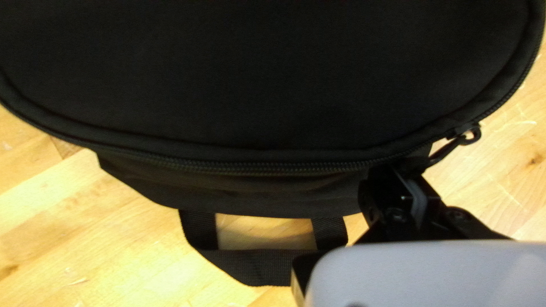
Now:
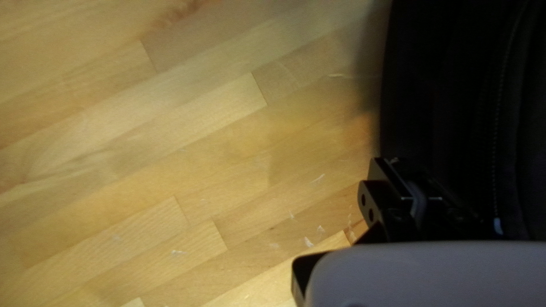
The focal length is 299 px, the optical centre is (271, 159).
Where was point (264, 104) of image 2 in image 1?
out of view
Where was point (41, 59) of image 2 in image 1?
out of view
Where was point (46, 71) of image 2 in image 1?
out of view
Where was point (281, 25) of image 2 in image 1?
out of view
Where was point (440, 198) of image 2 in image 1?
on the gripper
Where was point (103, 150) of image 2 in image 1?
out of view
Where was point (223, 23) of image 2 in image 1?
out of view
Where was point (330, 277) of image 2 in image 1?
on the gripper
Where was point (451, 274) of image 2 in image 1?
on the gripper
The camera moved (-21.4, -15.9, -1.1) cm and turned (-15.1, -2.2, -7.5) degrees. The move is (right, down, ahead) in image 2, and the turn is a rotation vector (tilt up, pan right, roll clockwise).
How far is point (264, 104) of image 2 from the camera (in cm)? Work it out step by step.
In image 1: out of view, so can't triangulate
Depth ≈ 22.6 cm
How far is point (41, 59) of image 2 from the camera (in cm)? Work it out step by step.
In image 1: out of view, so can't triangulate
Depth ≈ 21.2 cm
